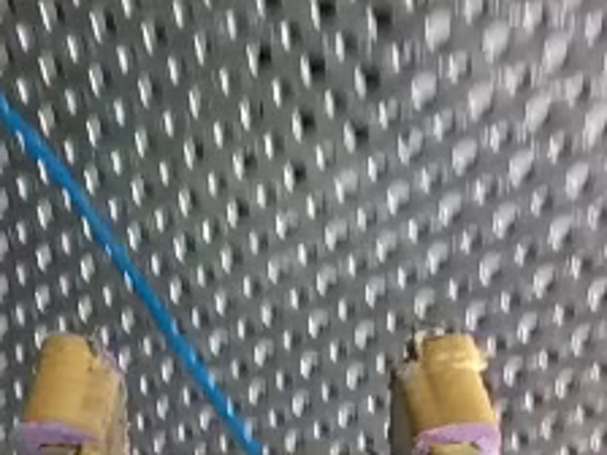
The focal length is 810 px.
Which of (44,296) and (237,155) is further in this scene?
(44,296)

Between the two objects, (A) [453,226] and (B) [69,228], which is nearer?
(A) [453,226]

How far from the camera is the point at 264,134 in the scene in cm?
30.8

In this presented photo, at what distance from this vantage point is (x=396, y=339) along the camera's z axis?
1.093 feet

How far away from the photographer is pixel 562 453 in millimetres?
340

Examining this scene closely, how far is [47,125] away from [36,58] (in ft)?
0.087

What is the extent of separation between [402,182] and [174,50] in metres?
0.098

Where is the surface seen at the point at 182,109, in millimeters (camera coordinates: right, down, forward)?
(-46, -45, 309)

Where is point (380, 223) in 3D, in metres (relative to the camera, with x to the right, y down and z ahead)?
(0.029, -0.002, 0.315)

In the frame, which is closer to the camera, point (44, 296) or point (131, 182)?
point (131, 182)

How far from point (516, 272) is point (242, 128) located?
0.117 metres

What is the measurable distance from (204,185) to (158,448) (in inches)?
5.27

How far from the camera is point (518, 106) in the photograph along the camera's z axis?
0.953 feet

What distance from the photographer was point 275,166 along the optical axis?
31.2 cm

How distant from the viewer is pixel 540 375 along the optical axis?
329mm

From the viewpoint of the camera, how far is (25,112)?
0.319 meters

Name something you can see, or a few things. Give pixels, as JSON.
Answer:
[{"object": "blue cable", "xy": [47, 158]}]

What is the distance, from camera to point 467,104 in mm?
293
